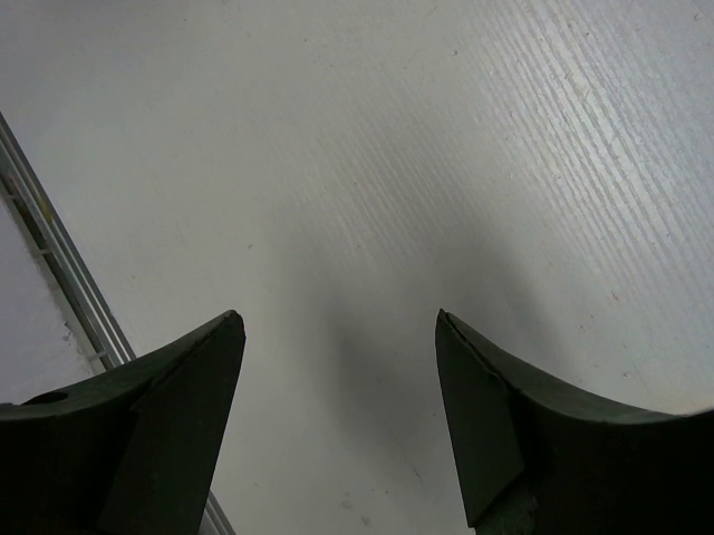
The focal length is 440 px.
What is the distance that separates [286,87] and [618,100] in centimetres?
16.9

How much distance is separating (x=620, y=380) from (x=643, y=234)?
0.072 meters

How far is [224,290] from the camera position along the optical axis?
0.937 ft

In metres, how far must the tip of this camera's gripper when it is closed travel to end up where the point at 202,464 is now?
0.060

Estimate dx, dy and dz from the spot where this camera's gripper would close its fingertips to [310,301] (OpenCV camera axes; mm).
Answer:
(-22, 0, 116)

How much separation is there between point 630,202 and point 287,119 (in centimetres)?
18.3

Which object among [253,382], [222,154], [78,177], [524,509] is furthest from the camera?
[78,177]

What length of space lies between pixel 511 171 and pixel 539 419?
17.3 centimetres

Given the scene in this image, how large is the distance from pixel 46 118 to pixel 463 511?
390mm

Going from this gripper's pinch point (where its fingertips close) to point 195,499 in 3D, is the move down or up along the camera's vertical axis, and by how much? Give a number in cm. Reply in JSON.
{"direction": "down", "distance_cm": 3.9}

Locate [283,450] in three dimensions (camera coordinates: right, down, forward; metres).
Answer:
(-0.049, 0.118, 0.291)

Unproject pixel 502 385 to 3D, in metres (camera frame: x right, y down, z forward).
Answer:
(0.029, 0.022, 0.086)

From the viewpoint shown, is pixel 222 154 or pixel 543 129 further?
pixel 222 154

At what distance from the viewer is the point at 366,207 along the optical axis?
244 millimetres

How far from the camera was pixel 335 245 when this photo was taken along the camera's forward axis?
0.254 m

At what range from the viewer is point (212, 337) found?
118 mm

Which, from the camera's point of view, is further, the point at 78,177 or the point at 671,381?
the point at 78,177

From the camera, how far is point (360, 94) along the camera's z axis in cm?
23.4

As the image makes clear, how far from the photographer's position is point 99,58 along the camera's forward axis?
11.43 inches

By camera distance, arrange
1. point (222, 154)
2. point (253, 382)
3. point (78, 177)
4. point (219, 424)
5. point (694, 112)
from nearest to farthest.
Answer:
point (219, 424) < point (694, 112) < point (222, 154) < point (253, 382) < point (78, 177)

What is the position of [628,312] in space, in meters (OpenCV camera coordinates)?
(0.130, 0.018, 0.208)

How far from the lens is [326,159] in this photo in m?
0.247

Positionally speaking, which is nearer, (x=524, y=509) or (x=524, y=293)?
(x=524, y=509)

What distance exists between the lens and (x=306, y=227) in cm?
25.8

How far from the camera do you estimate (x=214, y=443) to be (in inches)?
4.76

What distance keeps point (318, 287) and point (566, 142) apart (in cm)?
15.2

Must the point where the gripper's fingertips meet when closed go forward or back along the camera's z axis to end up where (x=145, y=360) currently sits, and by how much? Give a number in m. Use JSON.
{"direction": "back", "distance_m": 0.051}
